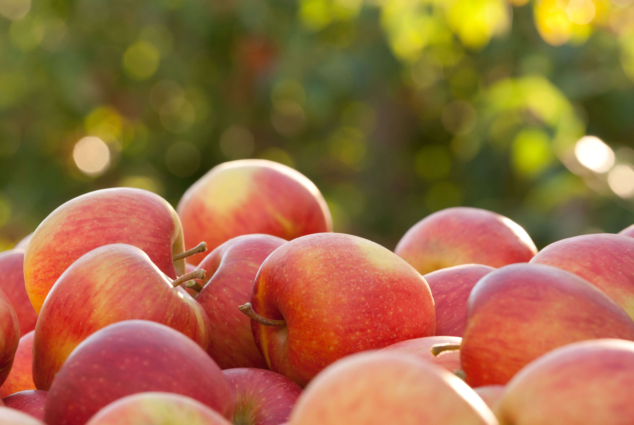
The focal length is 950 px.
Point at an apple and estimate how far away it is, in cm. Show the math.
Pixel: (333, 302)
Opposite edges: (246, 313), (428, 286)
Size in the image = sqrt((428 - 246)^2 + (313 - 286)^2) = 184 px
Actual size: about 7.9 cm
Depth = focal length * actual size / size in the image = 950 * 7.9 / 184 = 40.8 cm
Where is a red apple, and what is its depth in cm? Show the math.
Pixel: (388, 394)
Opposite edges: (302, 394), (483, 401)
Size in the image = sqrt((483 - 302)^2 + (401 - 394)^2) = 181 px
Actual size: about 5.6 cm
Depth = focal length * actual size / size in the image = 950 * 5.6 / 181 = 29.4 cm
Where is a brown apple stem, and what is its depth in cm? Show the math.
Pixel: (259, 318)
Opposite edges: (237, 306), (285, 325)
Size in the image = sqrt((285 - 237)^2 + (325 - 306)^2) = 52 px
Actual size: about 2.2 cm
Depth = focal length * actual size / size in the image = 950 * 2.2 / 52 = 40.2 cm
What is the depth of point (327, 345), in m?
0.401
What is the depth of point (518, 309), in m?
0.355
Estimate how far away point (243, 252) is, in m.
0.466
